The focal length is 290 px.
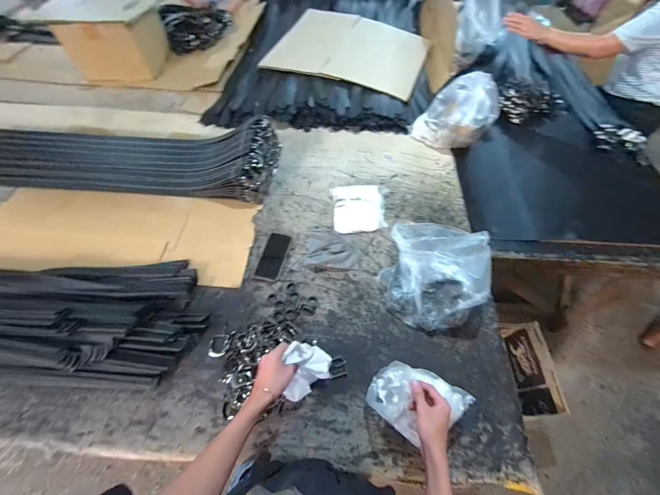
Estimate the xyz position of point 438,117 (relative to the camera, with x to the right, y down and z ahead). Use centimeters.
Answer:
(40.8, -48.8, 108.9)

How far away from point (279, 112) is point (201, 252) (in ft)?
2.236

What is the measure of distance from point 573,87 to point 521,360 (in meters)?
1.332

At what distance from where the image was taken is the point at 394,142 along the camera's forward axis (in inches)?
47.10

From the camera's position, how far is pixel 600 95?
1.392 metres

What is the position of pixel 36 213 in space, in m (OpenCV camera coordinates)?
(-1.003, -0.118, 0.997)

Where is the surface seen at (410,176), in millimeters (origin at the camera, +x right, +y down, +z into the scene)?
(303, -268, 1099)

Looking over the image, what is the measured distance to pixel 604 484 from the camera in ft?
4.241

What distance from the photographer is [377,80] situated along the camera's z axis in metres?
1.311

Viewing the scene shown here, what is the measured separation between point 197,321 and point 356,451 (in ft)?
1.644

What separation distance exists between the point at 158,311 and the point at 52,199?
0.649m

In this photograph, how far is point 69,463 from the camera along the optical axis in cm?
124.0

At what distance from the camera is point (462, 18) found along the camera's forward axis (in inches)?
55.07

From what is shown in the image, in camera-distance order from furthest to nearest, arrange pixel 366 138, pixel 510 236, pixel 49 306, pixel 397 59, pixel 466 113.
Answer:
pixel 397 59 > pixel 366 138 > pixel 466 113 > pixel 510 236 > pixel 49 306

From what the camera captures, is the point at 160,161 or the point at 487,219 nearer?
the point at 487,219

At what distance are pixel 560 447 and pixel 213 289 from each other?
170.9cm

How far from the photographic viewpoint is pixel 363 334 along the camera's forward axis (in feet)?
2.554

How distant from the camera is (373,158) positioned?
1.137 m

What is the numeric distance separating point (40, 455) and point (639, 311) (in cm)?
286.2

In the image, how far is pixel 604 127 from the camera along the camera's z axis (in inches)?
47.08

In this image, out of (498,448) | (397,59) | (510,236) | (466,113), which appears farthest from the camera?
(397,59)

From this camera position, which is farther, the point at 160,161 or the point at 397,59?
the point at 397,59

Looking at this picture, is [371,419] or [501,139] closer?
[371,419]
